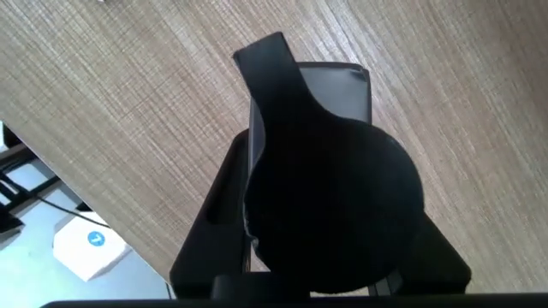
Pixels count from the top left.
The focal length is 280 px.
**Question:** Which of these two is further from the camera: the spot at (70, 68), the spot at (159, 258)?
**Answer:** spot at (159, 258)

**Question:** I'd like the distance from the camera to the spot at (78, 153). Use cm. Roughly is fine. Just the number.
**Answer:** 19

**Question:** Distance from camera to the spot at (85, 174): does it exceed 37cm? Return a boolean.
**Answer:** false

